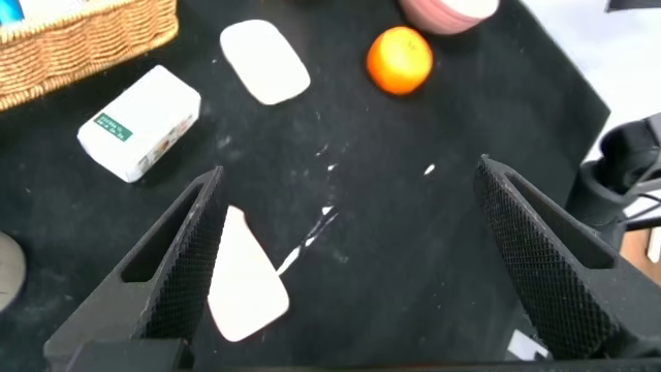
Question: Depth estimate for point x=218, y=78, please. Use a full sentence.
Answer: Seen from the camera, point x=218, y=78 lies at a depth of 31.8 centimetres.

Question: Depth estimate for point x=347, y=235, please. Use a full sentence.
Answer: Seen from the camera, point x=347, y=235 lies at a depth of 31.7 centimetres.

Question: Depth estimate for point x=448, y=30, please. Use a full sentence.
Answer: Seen from the camera, point x=448, y=30 lies at a depth of 44.7 centimetres.

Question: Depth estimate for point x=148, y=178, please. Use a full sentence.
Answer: Seen from the camera, point x=148, y=178 lies at a depth of 26.2 centimetres.

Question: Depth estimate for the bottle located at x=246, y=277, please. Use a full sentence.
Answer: Seen from the camera, the bottle located at x=246, y=277 lies at a depth of 26.0 centimetres.

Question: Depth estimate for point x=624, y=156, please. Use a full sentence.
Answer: Seen from the camera, point x=624, y=156 lies at a depth of 45.2 centimetres.

